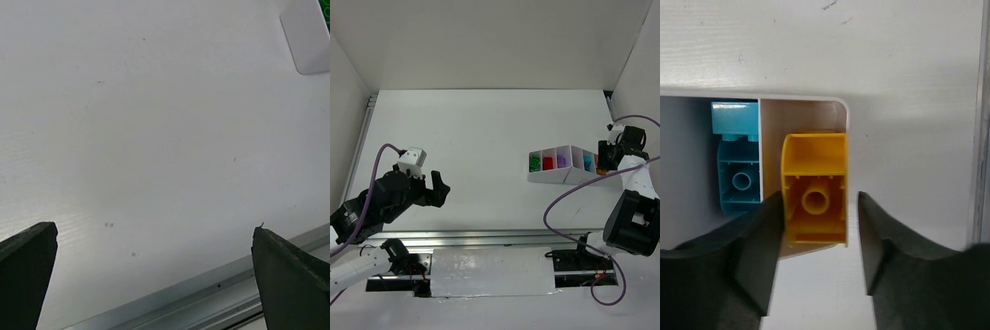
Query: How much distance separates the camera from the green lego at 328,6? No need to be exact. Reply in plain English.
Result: About 43 cm.
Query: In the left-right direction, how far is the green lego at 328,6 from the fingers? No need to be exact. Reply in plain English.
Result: 20 cm to the right, roughly.
